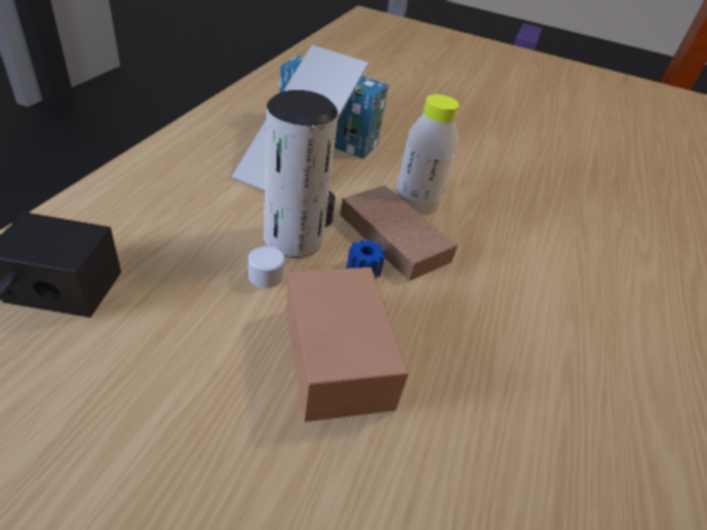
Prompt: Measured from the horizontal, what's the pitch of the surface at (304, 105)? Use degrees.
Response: ~0°

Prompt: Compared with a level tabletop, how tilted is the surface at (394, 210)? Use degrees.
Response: ~0°

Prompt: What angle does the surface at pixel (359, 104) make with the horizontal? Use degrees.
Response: ~90°

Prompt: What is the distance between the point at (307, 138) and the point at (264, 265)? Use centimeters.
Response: ~10.5 centimeters

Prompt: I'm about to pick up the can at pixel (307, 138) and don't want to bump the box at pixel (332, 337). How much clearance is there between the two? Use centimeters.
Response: ~5.8 centimeters

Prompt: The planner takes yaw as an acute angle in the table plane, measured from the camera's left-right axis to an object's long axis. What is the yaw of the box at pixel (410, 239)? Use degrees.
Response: ~54°

